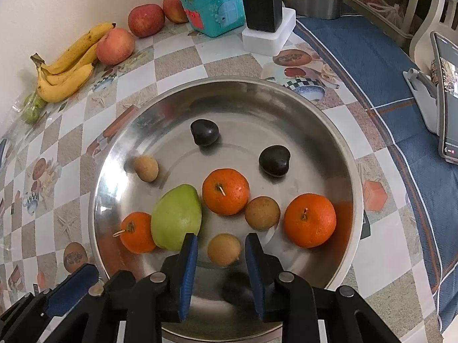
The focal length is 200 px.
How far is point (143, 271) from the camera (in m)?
0.168
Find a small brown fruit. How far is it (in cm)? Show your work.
Pixel: (224, 248)
Edge pixels: (209, 258), (239, 240)
Apparent span = √((239 − 209)² + (258 − 240)²) = 35 px
True span ≈ 2.3 cm
Depth = focal length × true span ÷ apparent span = 200 × 2.3 ÷ 35 = 13.1 cm
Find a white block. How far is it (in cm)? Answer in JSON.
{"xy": [262, 42], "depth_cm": 20.5}
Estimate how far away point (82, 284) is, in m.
0.116
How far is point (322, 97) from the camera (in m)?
0.188
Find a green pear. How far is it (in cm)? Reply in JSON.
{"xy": [177, 218], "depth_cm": 14.6}
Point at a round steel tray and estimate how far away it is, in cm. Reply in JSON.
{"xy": [337, 145], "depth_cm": 13.9}
